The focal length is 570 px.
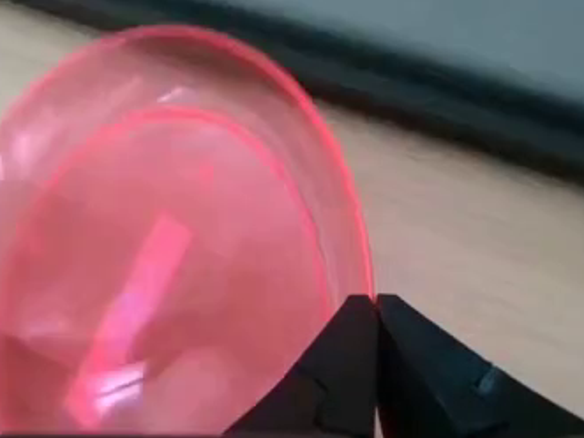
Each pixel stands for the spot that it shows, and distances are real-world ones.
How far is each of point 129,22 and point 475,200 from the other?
0.456 ft

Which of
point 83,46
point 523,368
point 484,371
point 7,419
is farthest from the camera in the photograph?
point 83,46

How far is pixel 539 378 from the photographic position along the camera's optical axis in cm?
15.3

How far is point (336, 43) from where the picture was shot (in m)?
0.188

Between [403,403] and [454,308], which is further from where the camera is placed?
[454,308]

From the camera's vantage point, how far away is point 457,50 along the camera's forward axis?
0.203 m

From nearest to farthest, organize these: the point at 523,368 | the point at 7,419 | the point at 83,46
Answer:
the point at 523,368
the point at 7,419
the point at 83,46

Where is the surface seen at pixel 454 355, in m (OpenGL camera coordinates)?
(0.022, -0.019, -0.078)

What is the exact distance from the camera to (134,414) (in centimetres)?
16.9

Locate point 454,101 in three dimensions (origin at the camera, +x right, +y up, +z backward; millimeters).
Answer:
(50, 36, -173)

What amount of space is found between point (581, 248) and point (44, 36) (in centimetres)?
21.5

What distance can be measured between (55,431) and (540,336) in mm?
145

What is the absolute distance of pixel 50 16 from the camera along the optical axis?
23.9 centimetres

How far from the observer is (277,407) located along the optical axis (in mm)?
64

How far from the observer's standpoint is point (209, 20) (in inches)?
7.95

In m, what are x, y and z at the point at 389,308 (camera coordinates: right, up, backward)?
(0.017, -0.015, -0.098)

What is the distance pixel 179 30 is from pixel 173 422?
13.1 centimetres

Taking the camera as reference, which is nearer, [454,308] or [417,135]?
[454,308]

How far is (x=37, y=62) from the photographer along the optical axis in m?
0.232

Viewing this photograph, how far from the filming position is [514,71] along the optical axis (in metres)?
0.195

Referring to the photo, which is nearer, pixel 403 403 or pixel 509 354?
pixel 403 403

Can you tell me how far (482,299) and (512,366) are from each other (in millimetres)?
20

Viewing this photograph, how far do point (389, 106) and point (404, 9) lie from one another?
0.181 feet
